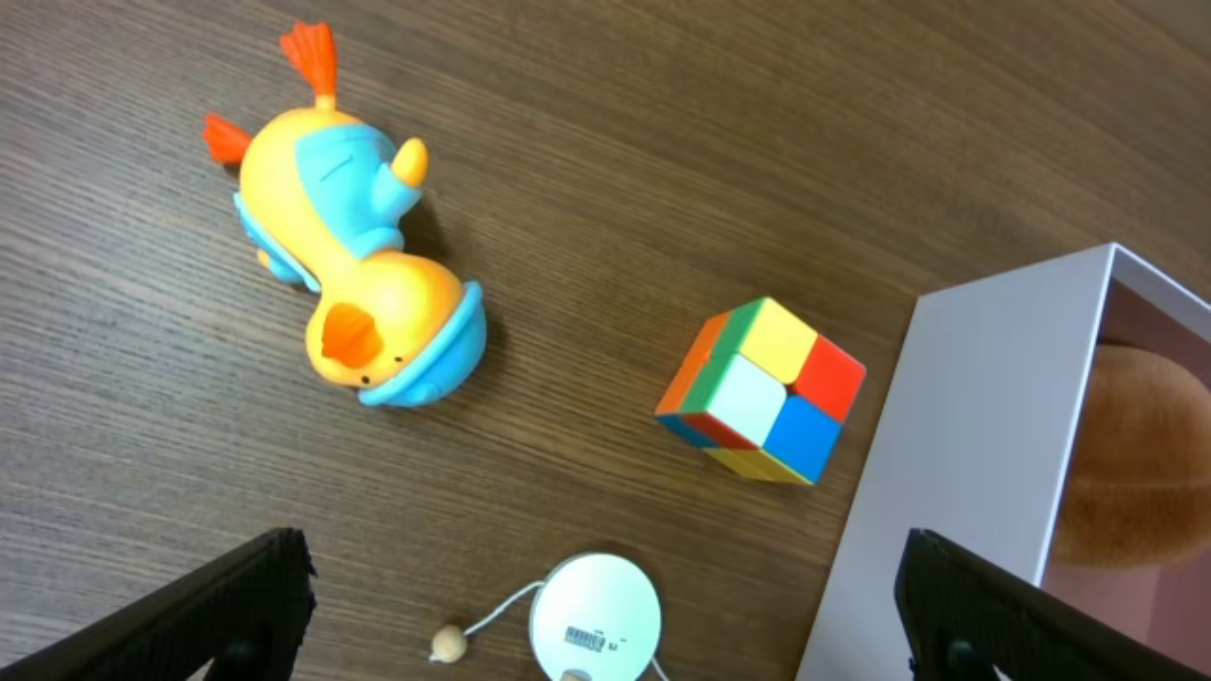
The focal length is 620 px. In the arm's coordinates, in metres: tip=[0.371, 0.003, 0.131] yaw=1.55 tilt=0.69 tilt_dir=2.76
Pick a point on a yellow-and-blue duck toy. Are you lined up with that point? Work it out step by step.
Yellow-and-blue duck toy: pixel (398, 328)
Spot straight below the gripper: (497, 495)
Gap right in the image ≈ -0.037 m
Gap up in the image ≈ 0.052 m
Image right, in the arm's axes = (cos(yaw), sin(yaw)) = (cos(1.55), sin(1.55)) = (0.021, 1.000)
Image up, in the arm's axes = (-sin(yaw), cos(yaw)) = (-1.000, 0.021)
Move = gap right · image right + gap up · image up = -0.037 · (0.021, 1.000) + 0.052 · (-1.000, 0.021) = (-0.053, -0.036) m
New position = tip + move = (0.371, 0.003) + (-0.053, -0.036) = (0.318, -0.033) m
Length of the move = √((-0.053)² + (-0.036)²) = 0.064 m
Lined up (within 0.02 m)? 0.064 ≥ 0.02, so no
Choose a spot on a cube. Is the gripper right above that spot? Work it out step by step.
Cube: pixel (759, 398)
Spot straight below the gripper: (497, 495)
Gap right in the image ≈ 0.083 m
Gap up in the image ≈ 0.036 m
Image right, in the arm's axes = (cos(yaw), sin(yaw)) = (cos(1.55), sin(1.55)) = (0.021, 1.000)
Image up, in the arm's axes = (-sin(yaw), cos(yaw)) = (-1.000, 0.021)
Move = gap right · image right + gap up · image up = 0.083 · (0.021, 1.000) + 0.036 · (-1.000, 0.021) = (-0.034, 0.084) m
New position = tip + move = (0.371, 0.003) + (-0.034, 0.084) = (0.337, 0.087) m
Length of the move = √((-0.034)² + 0.084²) = 0.091 m
Lined up (within 0.02 m)? 0.091 ≥ 0.02, so no
